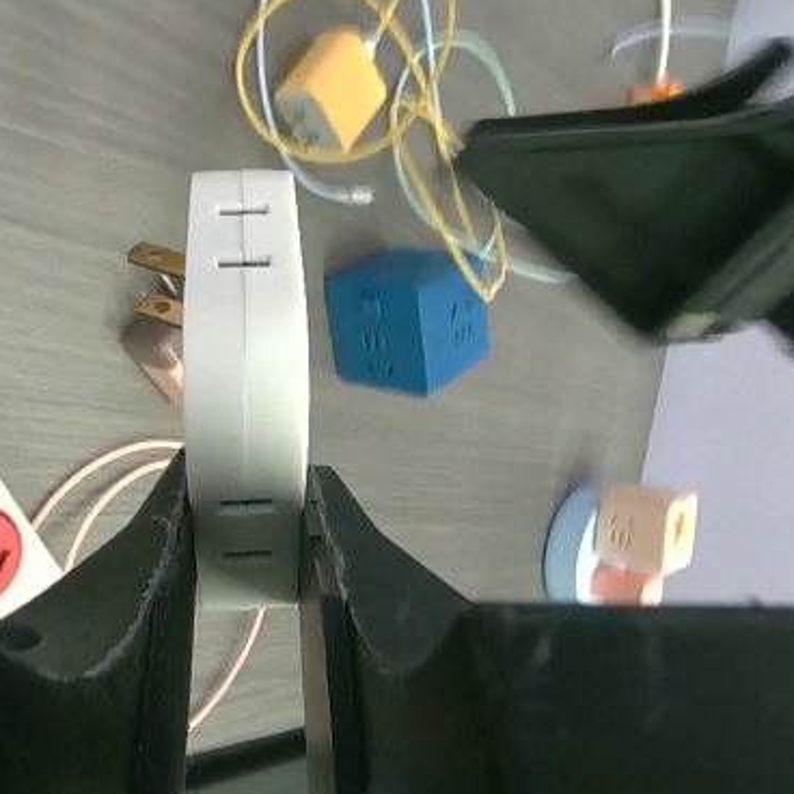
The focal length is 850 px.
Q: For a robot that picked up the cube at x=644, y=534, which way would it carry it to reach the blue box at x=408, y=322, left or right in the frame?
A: left
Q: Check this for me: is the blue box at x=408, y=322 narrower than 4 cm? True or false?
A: false
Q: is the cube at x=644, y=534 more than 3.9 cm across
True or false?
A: true
